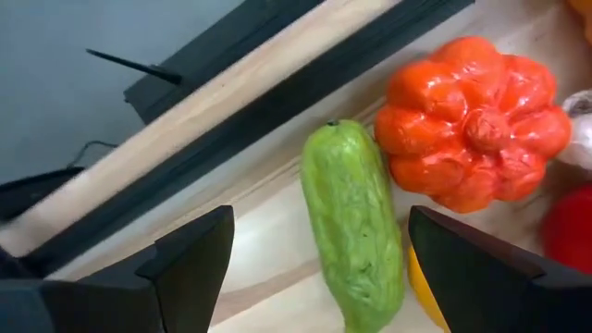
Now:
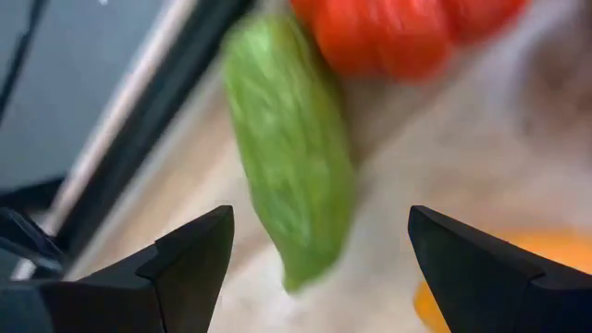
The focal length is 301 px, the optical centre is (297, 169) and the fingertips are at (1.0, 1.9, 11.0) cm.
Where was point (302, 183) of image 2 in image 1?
[381, 263]
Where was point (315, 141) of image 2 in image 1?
[389, 230]
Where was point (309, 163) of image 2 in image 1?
[384, 248]
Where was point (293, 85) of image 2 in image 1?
[377, 188]
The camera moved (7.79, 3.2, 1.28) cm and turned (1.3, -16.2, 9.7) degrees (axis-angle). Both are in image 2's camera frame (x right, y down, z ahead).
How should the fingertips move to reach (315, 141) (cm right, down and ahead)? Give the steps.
Same point in image 1: (389, 230)
Lens distortion: small
Corrected for the turn = (389, 230) rotated by (-1.3, 16.2, -9.7) degrees = (506, 220)
Parallax in x = 506 − 315 = 191 px
Pixels from centre = 506 − 297 = 209 px
Depth = (focal length × move right − pixels from centre × move ahead) ÷ parallax = (301 × 7.79 − 209 × 1.28) ÷ 191 = (2344.79 − 267.52) ÷ 191 = 2077.27 ÷ 191 = 10.9 cm
Right of the camera = (x − centre x) × depth ÷ focal length = (315 − 297) × 10.9 ÷ 301 = 0.7 cm
Down from the camera = (y − centre y) × depth ÷ focal length = (141 − 169) × 10.9 ÷ 301 = -1.0 cm
From the fingertips = (right, down, depth) − fingertips = (0.7, -1.0, 10.9) − (1.0, 1.9, 11.0) = (-0.3, -2.9, -0.1) cm
If I closed now, would that point be between the fingertips? no
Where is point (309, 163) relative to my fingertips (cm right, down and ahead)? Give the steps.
Same point in image 1: (384, 248)
Lens distortion: small
Corrected for the turn = (384, 248) rotated by (-1.3, 16.2, -9.7) degrees = (504, 241)
Parallax in x = 504 − 309 = 195 px
Pixels from centre = 504 − 297 = 207 px
Depth = (focal length × move right − pixels from centre × move ahead) ÷ parallax = (301 × 7.79 − 207 × 1.28) ÷ 195 = (2344.79 − 264.96) ÷ 195 = 2079.83 ÷ 195 = 10.7 cm
Right of the camera = (x − centre x) × depth ÷ focal length = (309 − 297) × 10.7 ÷ 301 = 0.4 cm
Down from the camera = (y − centre y) × depth ÷ focal length = (163 − 169) × 10.7 ÷ 301 = -0.2 cm
From the fingertips = (right, down, depth) − fingertips = (0.4, -0.2, 10.7) − (1.0, 1.9, 11.0) = (-0.6, -2.1, -0.3) cm
If I closed now, would that point be between the fingertips? no
